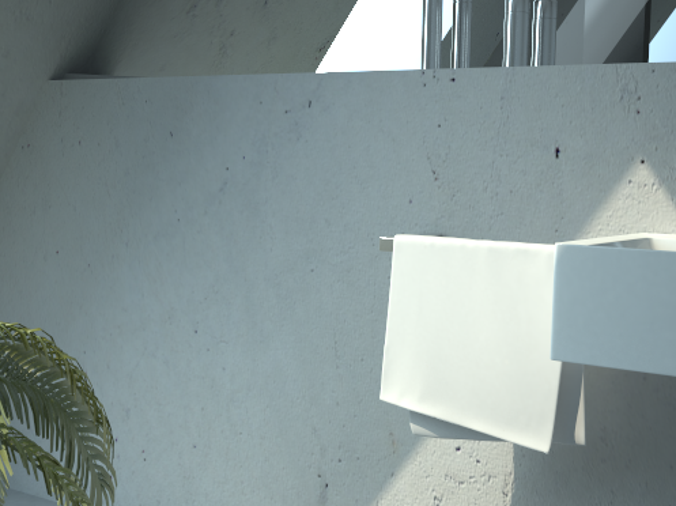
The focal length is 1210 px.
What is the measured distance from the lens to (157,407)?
324 cm

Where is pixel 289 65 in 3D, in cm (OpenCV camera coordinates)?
(-12, -47, 306)

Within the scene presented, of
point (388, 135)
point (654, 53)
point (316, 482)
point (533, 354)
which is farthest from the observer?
point (316, 482)

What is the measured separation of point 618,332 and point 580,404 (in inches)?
13.2

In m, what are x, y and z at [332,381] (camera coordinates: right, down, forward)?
(-0.01, 0.31, 2.89)

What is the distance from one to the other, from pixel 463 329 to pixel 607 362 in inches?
17.2

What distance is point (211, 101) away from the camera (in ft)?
10.0

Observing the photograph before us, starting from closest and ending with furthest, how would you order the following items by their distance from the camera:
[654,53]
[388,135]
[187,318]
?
1. [654,53]
2. [388,135]
3. [187,318]

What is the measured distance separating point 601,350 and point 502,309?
351 millimetres

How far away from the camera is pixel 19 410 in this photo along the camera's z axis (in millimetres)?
2367

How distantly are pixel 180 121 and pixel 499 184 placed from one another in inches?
37.3

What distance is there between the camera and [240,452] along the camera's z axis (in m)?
3.07

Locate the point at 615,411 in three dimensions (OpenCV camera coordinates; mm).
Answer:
(563, 322, 2467)

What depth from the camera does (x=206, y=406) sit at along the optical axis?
313 centimetres

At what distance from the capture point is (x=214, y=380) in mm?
3111

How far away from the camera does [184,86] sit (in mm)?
3111

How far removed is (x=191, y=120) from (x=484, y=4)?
832mm

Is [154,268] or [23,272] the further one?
[23,272]

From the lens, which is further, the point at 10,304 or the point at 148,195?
the point at 10,304

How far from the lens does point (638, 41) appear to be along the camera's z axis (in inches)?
99.1

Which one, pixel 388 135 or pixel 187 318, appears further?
pixel 187 318

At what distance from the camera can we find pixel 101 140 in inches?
130

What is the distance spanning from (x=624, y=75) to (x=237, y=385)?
1257mm
